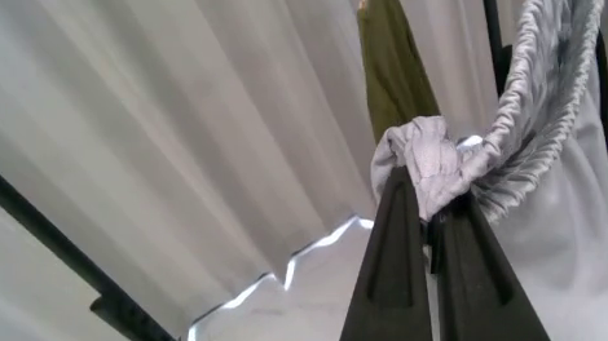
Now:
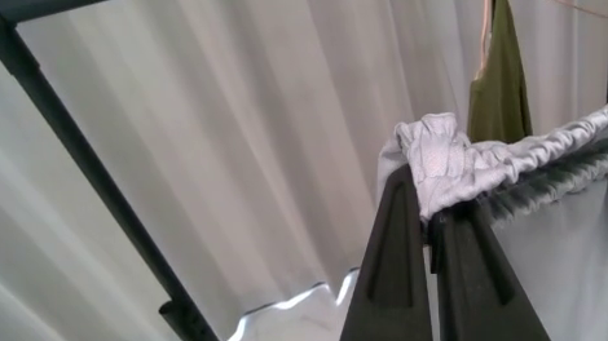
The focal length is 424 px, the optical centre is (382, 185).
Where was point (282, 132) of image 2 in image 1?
[190, 126]
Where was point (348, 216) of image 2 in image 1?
[278, 200]
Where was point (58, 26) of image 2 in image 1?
out of view
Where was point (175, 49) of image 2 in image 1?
[48, 56]
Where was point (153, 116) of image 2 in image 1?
[40, 133]
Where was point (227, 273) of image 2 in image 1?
[163, 284]
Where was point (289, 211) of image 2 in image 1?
[215, 206]
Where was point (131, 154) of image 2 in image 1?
[23, 179]
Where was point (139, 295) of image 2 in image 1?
[69, 329]
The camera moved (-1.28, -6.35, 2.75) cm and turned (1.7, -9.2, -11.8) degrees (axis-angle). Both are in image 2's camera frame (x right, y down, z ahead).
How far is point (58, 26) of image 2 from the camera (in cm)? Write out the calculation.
Match in image 1: out of view, so can't triangulate
Depth ≈ 95.7 cm
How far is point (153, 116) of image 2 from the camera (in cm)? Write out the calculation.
Match in image 1: (40, 133)
Lens distortion: small
Without the rotation = (40, 133) rotated by (-1.7, 9.2, 11.8) degrees = (155, 95)
Disparity in y = 95 − 116 = -21 px
Pixels from centre = 95 − 185 = -90 px
Depth = (focal length × move down − pixels from centre × move ahead) ÷ disparity = (424 × (-6.35) − (-90) × 2.75) ÷ (-21) = (-2692.4 − (-247.5)) ÷ (-21) = -2444.9 ÷ (-21) = 116.4 cm
